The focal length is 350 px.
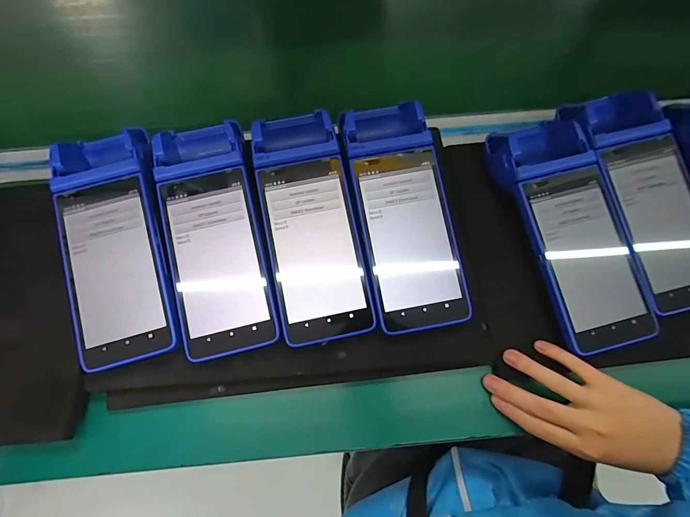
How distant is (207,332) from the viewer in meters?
0.301

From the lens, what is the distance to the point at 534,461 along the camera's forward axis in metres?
0.387

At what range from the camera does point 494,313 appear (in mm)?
331

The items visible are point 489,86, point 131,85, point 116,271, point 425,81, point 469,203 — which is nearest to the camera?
point 116,271

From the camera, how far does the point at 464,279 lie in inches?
12.08

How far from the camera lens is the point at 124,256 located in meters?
0.309

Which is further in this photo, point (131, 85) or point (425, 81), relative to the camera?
point (425, 81)

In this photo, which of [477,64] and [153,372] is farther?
[477,64]

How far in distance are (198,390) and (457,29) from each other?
1.348 m

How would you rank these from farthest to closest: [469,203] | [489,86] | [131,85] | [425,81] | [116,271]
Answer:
1. [425,81]
2. [489,86]
3. [131,85]
4. [469,203]
5. [116,271]

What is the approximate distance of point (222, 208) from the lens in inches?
12.48

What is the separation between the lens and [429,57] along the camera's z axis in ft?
4.383

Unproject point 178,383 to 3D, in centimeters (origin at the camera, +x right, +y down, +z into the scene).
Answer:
(-14.7, 11.1, 31.2)

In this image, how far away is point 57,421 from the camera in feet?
0.952

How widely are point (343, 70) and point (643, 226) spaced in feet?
2.427

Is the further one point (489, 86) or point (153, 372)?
point (489, 86)

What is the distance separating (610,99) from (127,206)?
0.500m

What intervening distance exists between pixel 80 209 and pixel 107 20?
68.8 centimetres

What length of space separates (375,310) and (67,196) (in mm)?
294

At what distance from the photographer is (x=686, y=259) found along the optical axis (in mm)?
345

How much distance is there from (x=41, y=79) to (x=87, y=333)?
781mm

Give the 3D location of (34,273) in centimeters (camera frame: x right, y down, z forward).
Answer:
(-29.8, 1.5, 33.9)

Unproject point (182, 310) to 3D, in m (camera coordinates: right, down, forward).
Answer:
(-0.139, 0.045, 0.303)
